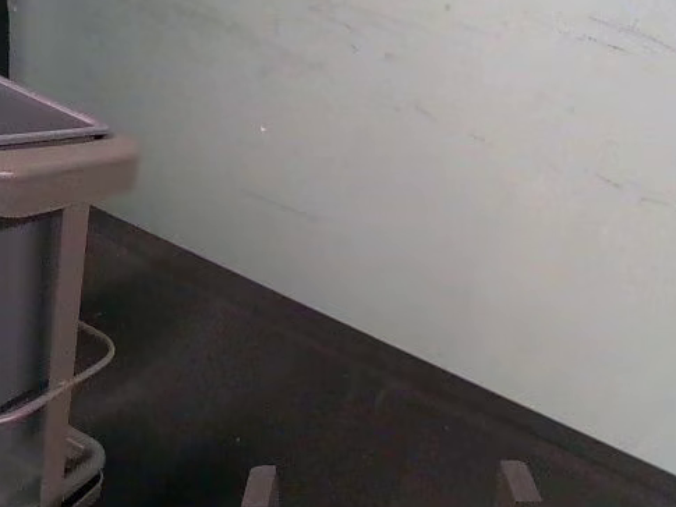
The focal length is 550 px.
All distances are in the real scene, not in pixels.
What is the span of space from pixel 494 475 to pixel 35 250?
0.922ft

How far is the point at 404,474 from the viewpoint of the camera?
0.31 metres

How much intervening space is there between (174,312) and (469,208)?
42.2 cm

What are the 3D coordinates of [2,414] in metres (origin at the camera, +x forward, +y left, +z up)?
(0.174, 0.108, -0.052)

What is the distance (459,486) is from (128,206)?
0.70 m

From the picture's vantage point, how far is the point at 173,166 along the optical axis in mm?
804

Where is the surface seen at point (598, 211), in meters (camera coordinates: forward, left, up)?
(0.635, -0.304, 0.050)

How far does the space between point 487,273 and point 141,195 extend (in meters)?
0.52

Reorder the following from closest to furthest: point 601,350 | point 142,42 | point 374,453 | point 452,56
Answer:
point 374,453 < point 452,56 < point 601,350 < point 142,42

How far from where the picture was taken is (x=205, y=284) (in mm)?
415

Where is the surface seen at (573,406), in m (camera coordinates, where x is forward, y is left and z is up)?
(0.716, -0.315, -0.205)

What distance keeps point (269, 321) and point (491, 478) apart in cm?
18.4

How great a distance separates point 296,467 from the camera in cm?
29.2

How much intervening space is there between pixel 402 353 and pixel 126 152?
0.944 ft

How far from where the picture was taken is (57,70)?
32.21 inches

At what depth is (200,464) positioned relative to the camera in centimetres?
27.7

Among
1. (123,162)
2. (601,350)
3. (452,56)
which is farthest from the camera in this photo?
(601,350)

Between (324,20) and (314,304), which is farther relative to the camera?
(314,304)

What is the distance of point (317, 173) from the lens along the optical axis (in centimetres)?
73.5

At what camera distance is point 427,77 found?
65.4 centimetres

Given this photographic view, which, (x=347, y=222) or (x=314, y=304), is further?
(x=314, y=304)

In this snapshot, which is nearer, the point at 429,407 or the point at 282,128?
the point at 429,407

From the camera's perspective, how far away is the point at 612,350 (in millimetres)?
677
